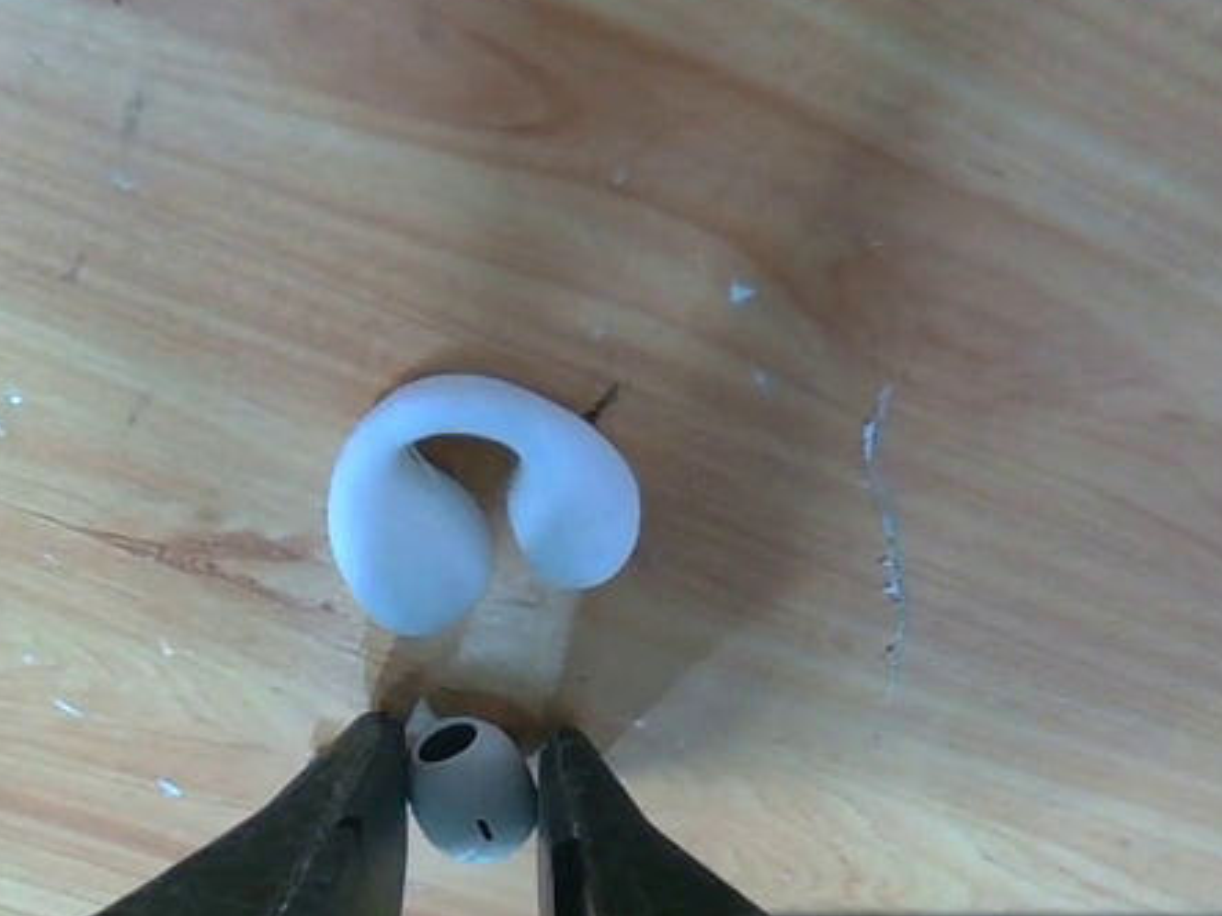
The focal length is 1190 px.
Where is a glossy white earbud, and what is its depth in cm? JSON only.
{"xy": [404, 514], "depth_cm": 10.6}
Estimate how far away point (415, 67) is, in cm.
8.3
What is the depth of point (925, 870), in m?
0.164
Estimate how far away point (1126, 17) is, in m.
0.075
